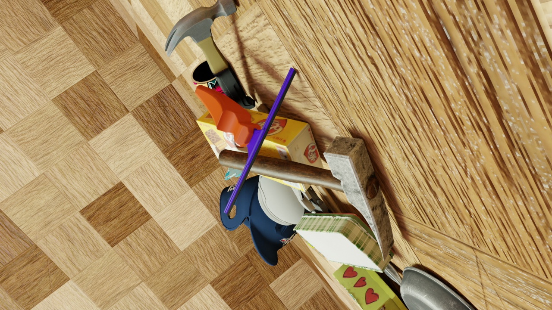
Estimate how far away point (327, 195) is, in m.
0.787
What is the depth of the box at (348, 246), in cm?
76.1
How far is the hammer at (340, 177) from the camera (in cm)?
62.7
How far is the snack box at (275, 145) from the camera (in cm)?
71.3
